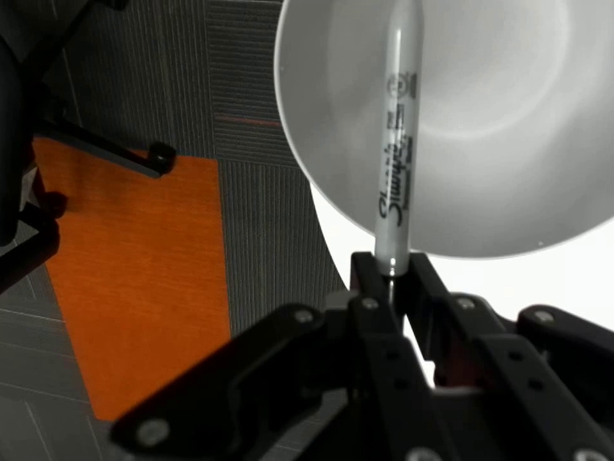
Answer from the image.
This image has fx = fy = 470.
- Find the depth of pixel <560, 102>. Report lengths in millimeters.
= 243
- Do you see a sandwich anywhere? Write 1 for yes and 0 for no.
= 0
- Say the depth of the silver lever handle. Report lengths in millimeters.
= silver lever handle not visible
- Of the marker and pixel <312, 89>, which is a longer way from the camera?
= pixel <312, 89>
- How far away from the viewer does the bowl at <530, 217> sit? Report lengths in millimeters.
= 234
